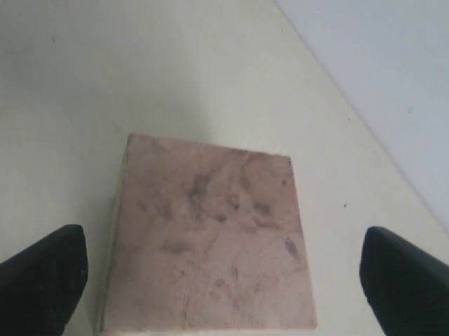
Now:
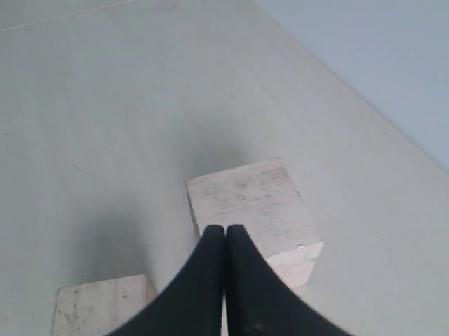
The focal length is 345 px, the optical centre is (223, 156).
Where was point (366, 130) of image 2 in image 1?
[257, 21]
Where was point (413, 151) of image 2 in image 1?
[301, 53]
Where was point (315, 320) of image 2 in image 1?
on the gripper
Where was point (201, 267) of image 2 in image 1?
on the gripper
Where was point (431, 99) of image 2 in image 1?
out of view
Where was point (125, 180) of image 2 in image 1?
out of view
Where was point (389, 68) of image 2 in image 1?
out of view
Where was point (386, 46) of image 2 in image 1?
out of view
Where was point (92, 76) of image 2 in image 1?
out of view
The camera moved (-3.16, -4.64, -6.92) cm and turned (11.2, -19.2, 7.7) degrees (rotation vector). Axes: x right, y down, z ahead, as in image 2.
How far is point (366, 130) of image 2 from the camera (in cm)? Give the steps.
In image 1: (257, 21)
Lens distortion: small
Without the rotation = (257, 21) rotated by (-11.2, 19.2, -7.7) degrees = (361, 75)
Parallax in y = 75 - 130 = -55 px
Pixels from centre = 75 - 156 = -81 px
Depth = (focal length · move down - pixels from centre · move ahead) / parallax = (345 · (-4.64) - (-81) · (-6.92)) / (-55) = (-1600.8 - 560.52) / (-55) = -2161.32 / (-55) = 39.3 cm
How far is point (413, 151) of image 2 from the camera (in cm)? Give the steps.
In image 1: (301, 53)
Lens distortion: small
Without the rotation = (301, 53) rotated by (-11.2, 19.2, -7.7) degrees = (419, 96)
Parallax in y = 96 - 151 = -55 px
Pixels from centre = 96 - 156 = -60 px
Depth = (focal length · move down - pixels from centre · move ahead) / parallax = (345 · (-4.64) - (-60) · (-6.92)) / (-55) = (-1600.8 - 415.2) / (-55) = -2016 / (-55) = 36.7 cm
